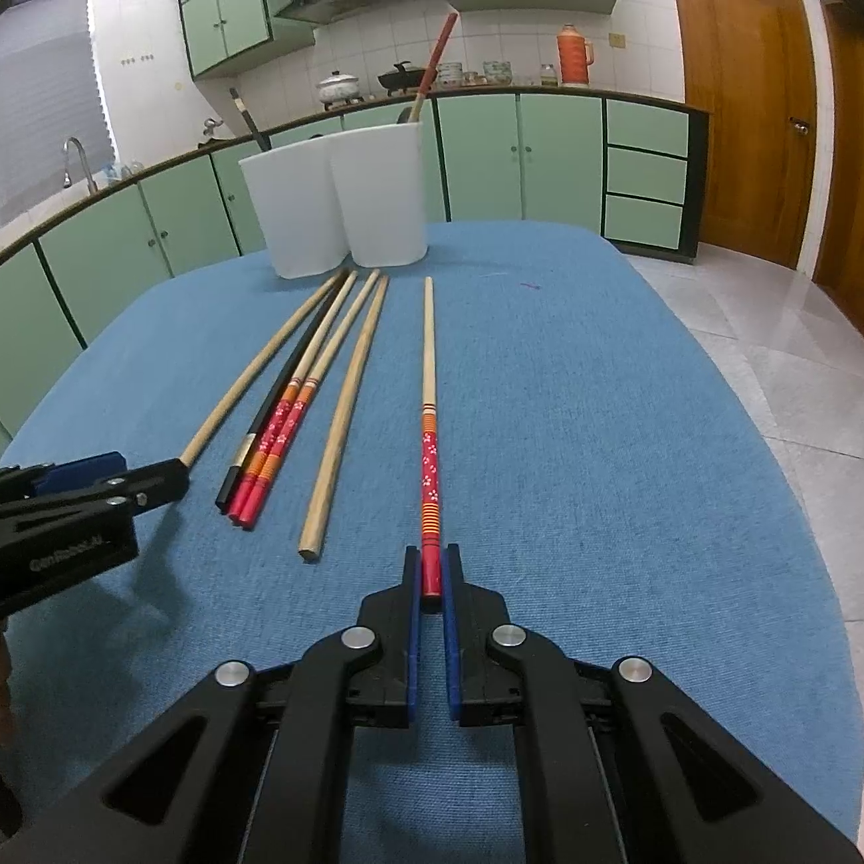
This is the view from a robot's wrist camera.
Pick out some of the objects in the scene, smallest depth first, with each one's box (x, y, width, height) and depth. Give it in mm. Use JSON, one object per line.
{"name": "white plastic cup", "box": [327, 123, 100, 144], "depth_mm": 253}
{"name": "white plastic cup", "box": [239, 137, 110, 142], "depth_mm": 263}
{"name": "green kitchen cabinet", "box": [138, 156, 101, 119], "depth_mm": 1248}
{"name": "green kitchen cabinet", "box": [519, 94, 84, 140], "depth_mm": 1270}
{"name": "green kitchen cabinet", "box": [607, 147, 80, 57], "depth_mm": 1277}
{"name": "green kitchen cabinet", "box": [342, 102, 103, 120], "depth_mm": 1384}
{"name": "green kitchen cabinet", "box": [437, 94, 85, 127], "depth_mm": 1402}
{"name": "green kitchen cabinet", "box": [270, 116, 72, 31], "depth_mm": 1472}
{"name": "green kitchen cabinet", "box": [211, 142, 55, 113], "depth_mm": 1641}

